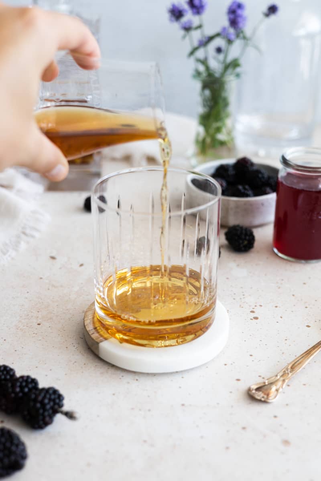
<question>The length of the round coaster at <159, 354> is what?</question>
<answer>0.089 metres</answer>
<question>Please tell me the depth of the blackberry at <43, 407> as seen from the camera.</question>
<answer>0.540 metres</answer>
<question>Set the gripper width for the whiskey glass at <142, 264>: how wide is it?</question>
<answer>0.086 metres</answer>
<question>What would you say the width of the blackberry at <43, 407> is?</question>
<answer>0.023 metres</answer>
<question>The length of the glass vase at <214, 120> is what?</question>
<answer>0.086 metres</answer>
